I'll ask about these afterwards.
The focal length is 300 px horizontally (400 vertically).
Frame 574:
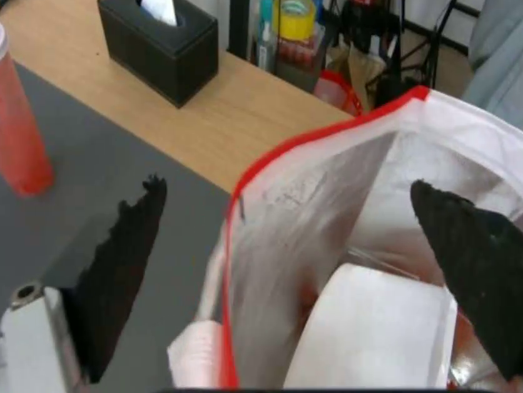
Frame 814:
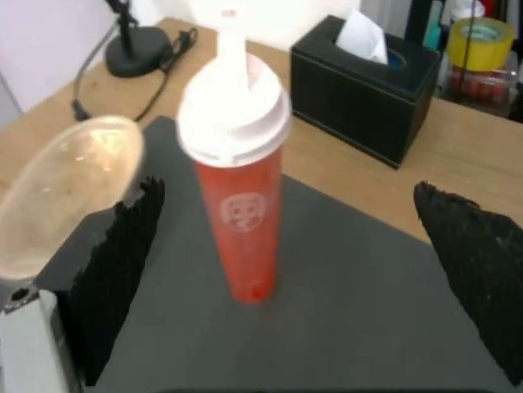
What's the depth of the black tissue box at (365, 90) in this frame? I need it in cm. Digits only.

42.6

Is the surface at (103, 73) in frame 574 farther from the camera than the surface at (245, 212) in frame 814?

Yes.

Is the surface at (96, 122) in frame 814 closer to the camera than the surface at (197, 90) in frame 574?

Yes.

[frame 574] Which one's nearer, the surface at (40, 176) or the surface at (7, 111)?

surface at (7, 111)

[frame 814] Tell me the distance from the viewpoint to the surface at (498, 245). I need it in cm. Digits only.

8.3

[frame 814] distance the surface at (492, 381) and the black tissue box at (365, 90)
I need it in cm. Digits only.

29.3

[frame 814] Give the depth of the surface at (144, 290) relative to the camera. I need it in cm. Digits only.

35.6

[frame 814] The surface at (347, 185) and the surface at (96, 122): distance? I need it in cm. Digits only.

36.6

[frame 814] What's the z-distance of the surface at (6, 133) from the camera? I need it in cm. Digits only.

54.0

